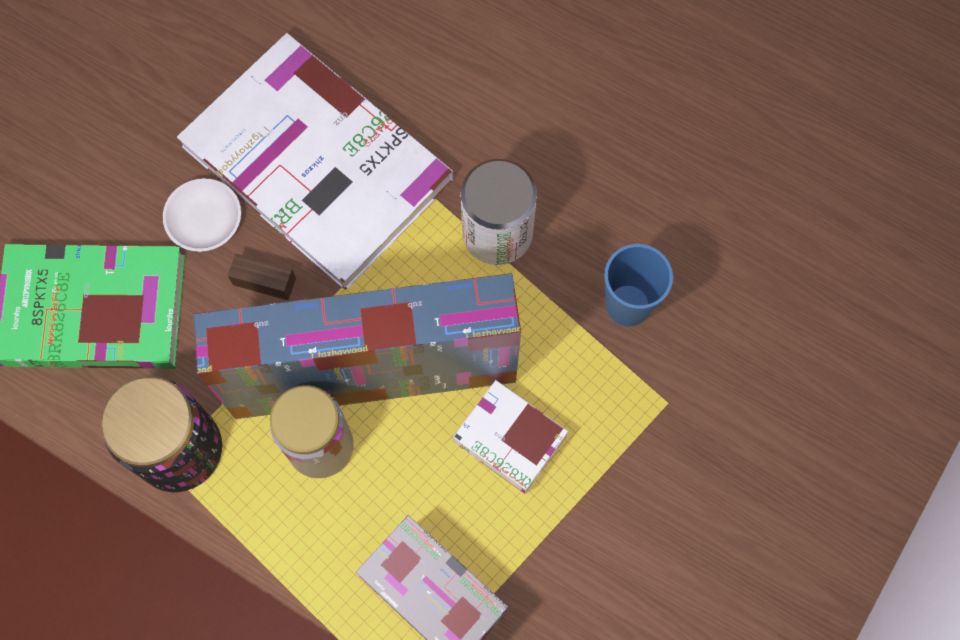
Input: Find the distance between the block at (261, 276) and the camera. Answer in m.
Output: about 1.30 meters
Input: Report the depth value at the box at (430, 586). Answer in m.
Output: about 1.17 meters
Input: What is the depth value of the can at (498, 211) in m?
Output: about 1.23 meters
